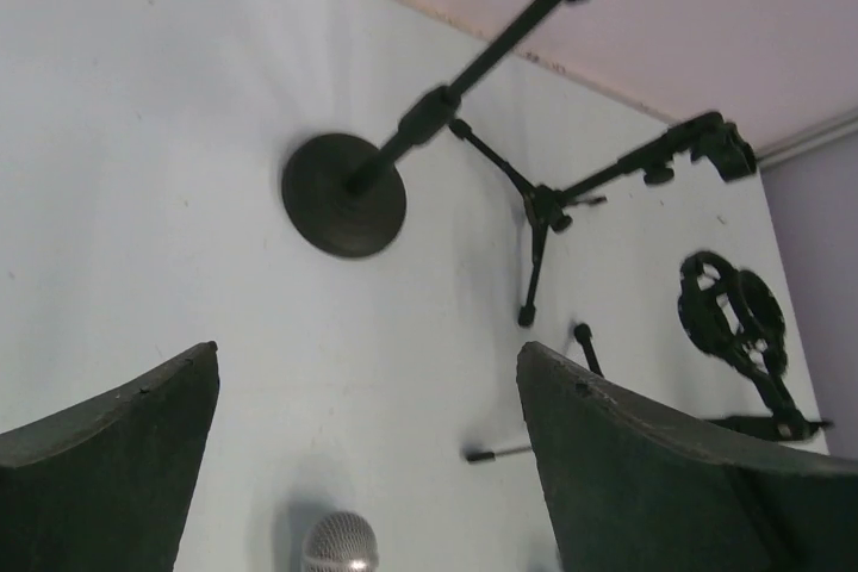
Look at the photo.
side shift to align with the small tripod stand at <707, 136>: 24.8 cm to the right
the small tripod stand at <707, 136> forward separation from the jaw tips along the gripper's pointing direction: 24.2 cm
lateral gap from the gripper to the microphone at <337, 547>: 1.9 cm to the left
